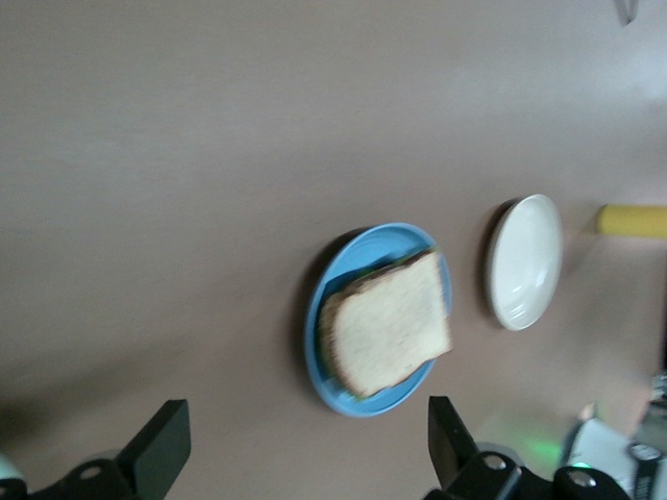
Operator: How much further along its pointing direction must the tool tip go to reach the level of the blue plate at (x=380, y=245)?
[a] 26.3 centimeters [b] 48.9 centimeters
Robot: [a]
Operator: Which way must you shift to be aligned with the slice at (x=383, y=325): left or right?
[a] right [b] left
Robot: [a]
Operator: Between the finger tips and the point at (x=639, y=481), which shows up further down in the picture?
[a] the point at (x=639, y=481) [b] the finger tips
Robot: [a]
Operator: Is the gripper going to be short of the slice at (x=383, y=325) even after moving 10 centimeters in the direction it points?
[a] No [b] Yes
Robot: [b]
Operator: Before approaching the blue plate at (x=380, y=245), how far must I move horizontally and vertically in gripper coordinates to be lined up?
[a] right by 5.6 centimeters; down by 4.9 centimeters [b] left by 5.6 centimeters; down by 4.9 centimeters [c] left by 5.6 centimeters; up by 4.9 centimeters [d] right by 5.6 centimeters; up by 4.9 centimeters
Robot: [d]
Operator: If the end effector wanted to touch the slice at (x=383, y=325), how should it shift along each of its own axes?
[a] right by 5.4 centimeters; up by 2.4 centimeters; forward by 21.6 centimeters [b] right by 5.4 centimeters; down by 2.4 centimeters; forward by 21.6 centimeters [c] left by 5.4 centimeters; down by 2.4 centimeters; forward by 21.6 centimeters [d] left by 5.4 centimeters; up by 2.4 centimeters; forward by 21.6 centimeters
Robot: [b]
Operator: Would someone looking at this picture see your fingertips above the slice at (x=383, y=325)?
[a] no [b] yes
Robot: [a]
